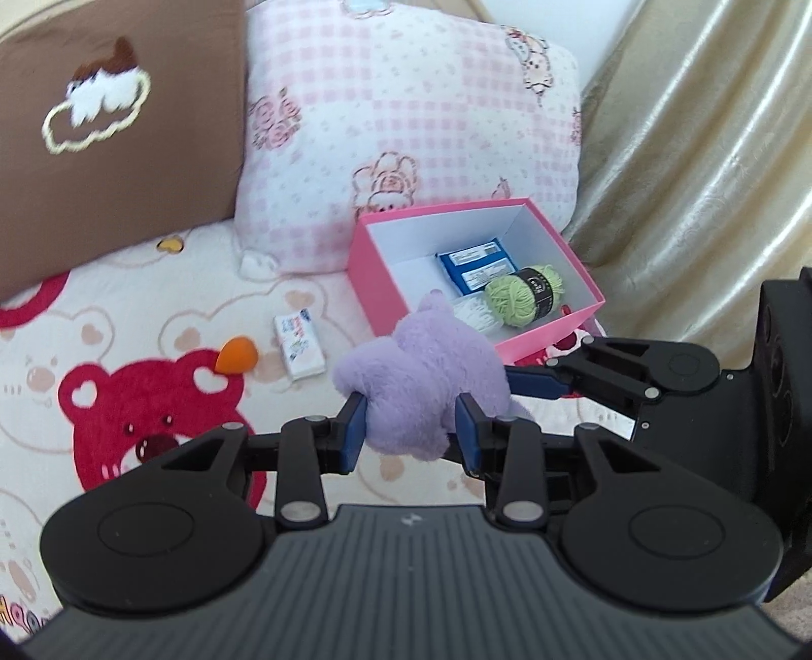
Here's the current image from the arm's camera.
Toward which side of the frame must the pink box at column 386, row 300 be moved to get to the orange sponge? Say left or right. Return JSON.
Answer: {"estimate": "left"}
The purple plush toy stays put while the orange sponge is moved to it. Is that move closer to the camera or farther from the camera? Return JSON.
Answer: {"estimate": "closer"}
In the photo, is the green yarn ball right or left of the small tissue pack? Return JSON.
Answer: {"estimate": "right"}
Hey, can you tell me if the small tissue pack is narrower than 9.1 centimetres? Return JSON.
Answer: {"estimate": true}
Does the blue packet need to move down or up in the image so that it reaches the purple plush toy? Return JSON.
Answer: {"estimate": "down"}
